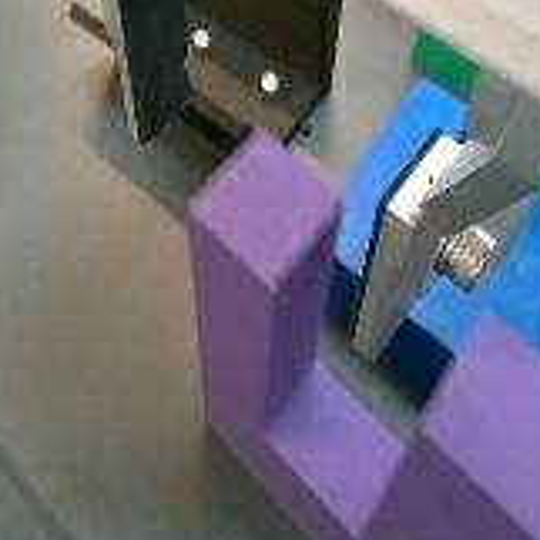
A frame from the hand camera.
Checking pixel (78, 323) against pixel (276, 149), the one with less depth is pixel (276, 149).
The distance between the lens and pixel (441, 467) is 11.4 centimetres.
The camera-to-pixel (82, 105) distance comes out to 30.3 centimetres.
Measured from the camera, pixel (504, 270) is 22.2 centimetres away.
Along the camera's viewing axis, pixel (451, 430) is 11.3 centimetres out.
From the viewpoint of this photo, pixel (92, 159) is 28.4 centimetres away.
